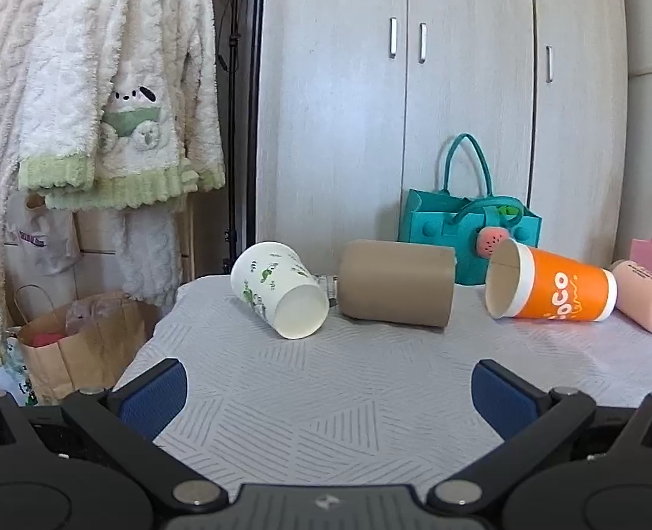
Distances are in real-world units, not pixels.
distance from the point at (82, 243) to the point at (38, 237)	14.1cm
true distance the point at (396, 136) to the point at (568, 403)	97.6cm
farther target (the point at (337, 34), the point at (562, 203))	The point at (562, 203)
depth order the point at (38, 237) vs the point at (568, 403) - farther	The point at (38, 237)
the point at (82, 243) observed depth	113.4cm
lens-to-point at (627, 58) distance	101.9cm
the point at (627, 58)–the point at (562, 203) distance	53.9cm
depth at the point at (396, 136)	100.1cm
